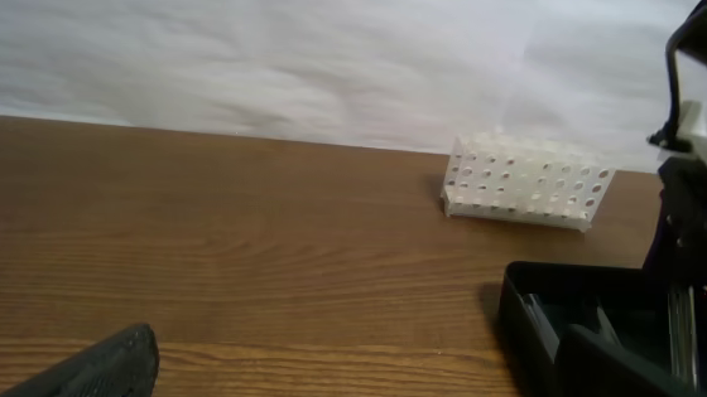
Based on the photo, the length of the perforated block at [527, 183] is estimated at 192 millimeters.
Of the tray at [552, 305] and the perforated block at [527, 183], the one sitting further away is the perforated block.
The distance separating the tray at [552, 305] and the perforated block at [527, 183] is roughly 160 millimeters.
The span of the perforated block at [527, 183] from edge to edge is 100 millimeters.
